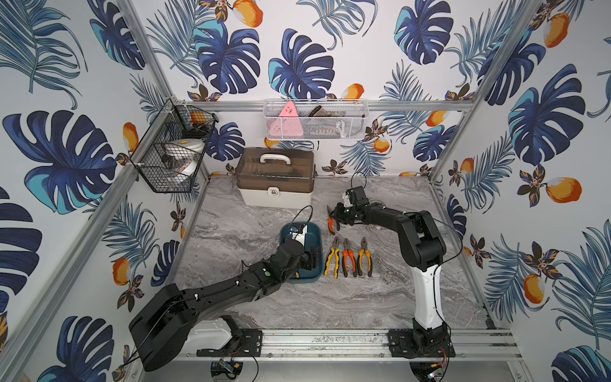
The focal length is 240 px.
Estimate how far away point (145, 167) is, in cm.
75.9
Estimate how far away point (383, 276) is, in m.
0.904
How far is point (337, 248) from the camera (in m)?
0.971
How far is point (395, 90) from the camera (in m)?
0.920
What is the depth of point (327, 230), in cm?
103.1
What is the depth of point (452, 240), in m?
1.028
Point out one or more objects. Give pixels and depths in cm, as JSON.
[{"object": "orange long nose pliers", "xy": [345, 252], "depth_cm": 95.9}, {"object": "orange black cutting pliers", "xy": [364, 249], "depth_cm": 96.2}, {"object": "pink triangle card", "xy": [286, 124], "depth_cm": 88.5}, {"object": "white bowl in basket", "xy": [178, 154], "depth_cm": 81.8}, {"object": "black wire basket", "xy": [170, 155], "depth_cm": 82.4}, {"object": "white brown toolbox", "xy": [267, 177], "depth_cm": 95.2}]
